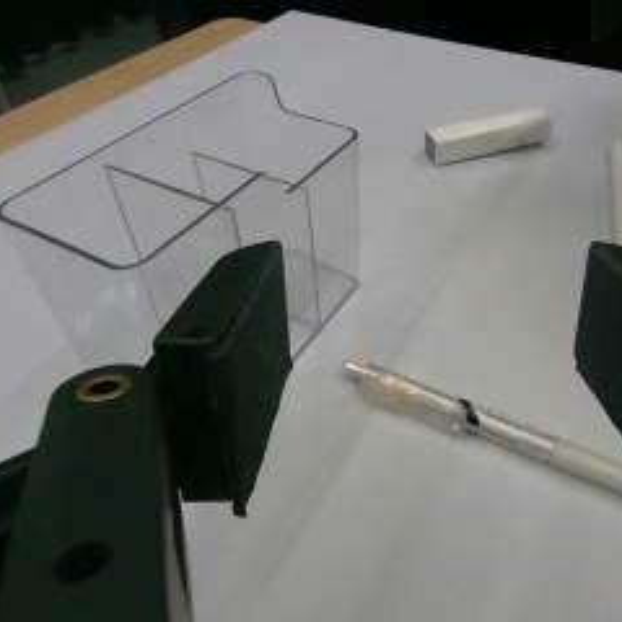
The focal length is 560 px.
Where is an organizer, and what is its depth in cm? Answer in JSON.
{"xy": [226, 174], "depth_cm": 23.9}
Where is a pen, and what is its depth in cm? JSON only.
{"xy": [441, 410], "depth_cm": 24.1}
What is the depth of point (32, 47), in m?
2.06
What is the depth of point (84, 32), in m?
2.23
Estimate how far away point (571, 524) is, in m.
0.21
